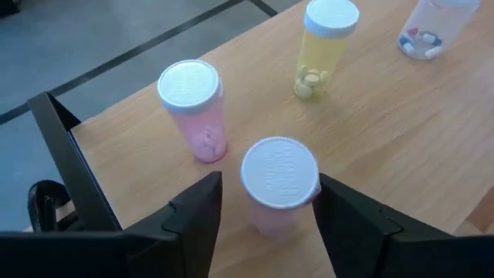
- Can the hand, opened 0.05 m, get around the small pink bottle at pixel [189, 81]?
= Yes.
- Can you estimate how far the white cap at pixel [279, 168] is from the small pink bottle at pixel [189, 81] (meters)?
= 0.05
